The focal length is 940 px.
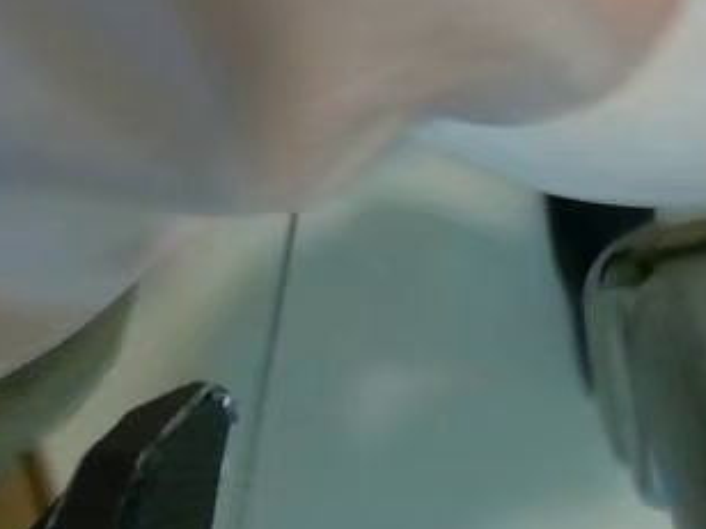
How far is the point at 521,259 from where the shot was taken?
0.587m

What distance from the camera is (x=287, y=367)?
0.640 metres

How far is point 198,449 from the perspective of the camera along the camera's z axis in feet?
0.329

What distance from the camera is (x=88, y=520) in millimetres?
80

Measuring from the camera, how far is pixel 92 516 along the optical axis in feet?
0.265

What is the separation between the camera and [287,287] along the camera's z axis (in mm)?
624
